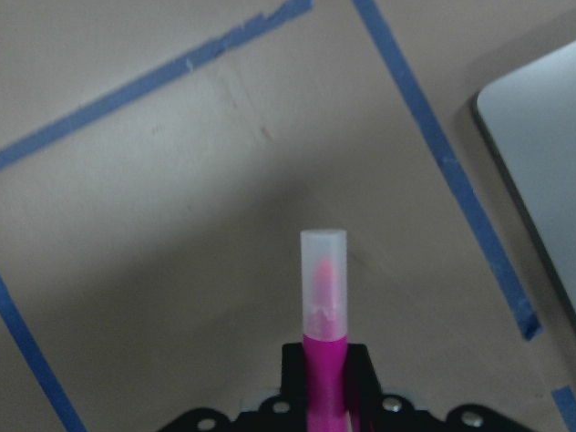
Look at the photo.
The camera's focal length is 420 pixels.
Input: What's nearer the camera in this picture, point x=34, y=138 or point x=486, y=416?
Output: Point x=486, y=416.
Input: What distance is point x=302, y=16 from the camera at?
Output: 21.1 cm.
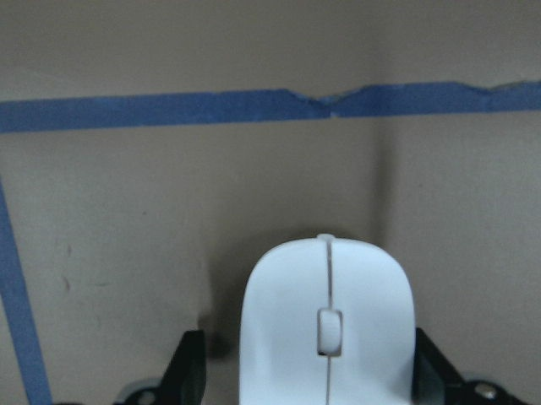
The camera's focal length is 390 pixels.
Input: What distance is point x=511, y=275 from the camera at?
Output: 14.5 cm.
